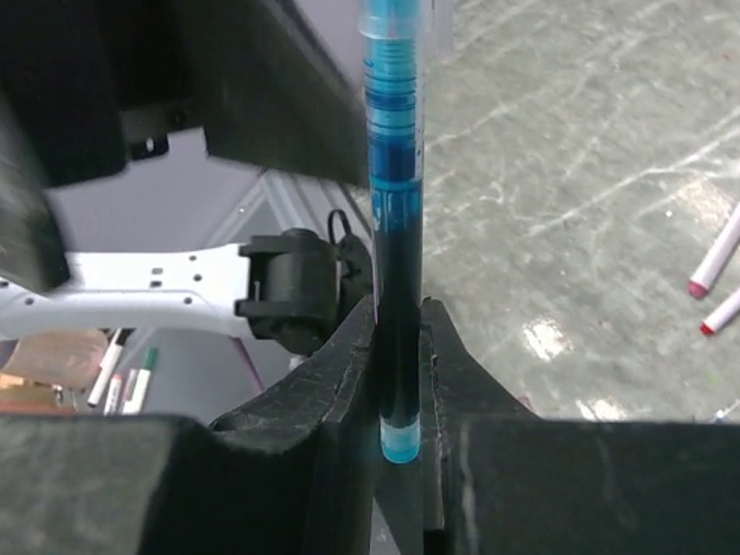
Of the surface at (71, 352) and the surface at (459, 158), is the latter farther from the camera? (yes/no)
No

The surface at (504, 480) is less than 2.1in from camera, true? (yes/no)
Yes

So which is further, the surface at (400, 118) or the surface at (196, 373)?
surface at (196, 373)

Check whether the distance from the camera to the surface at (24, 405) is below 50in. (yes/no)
Yes

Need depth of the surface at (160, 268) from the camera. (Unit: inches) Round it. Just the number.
18

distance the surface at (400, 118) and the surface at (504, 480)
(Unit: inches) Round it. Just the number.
3

